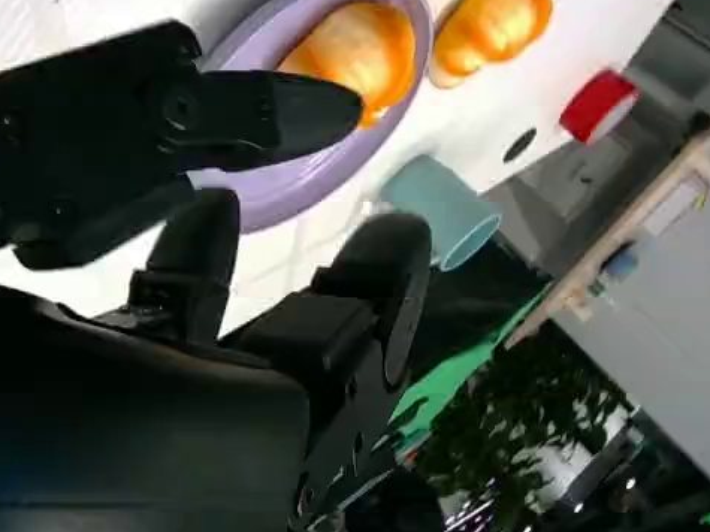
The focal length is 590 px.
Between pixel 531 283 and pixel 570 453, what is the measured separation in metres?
2.812

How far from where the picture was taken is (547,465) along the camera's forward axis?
3.662 meters

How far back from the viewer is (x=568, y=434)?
3425mm

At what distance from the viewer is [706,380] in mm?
2283

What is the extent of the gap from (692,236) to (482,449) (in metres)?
1.994

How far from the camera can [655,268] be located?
2159 mm

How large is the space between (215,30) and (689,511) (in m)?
4.558

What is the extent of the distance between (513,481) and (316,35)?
146.80 inches

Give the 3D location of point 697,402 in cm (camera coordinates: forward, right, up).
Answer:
(237.1, 134.2, -53.8)

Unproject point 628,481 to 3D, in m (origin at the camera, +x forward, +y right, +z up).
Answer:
(4.026, 1.826, -1.449)

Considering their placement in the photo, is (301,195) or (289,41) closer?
(289,41)

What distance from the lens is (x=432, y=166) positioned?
0.575 meters

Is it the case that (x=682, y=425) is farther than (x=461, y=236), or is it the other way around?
(x=682, y=425)

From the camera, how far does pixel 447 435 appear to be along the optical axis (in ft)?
11.910

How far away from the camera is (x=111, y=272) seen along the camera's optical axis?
0.368m

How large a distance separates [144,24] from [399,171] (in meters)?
0.346

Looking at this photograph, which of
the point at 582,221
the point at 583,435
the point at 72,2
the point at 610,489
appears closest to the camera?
the point at 72,2

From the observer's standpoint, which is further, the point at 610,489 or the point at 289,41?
the point at 610,489

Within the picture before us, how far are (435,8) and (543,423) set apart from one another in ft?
11.127

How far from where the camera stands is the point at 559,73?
26.19 inches

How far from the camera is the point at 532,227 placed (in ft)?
7.125

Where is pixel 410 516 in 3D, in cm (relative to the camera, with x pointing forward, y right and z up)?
(282.6, 26.0, -119.7)

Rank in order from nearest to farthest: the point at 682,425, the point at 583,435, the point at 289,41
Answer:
the point at 289,41
the point at 682,425
the point at 583,435
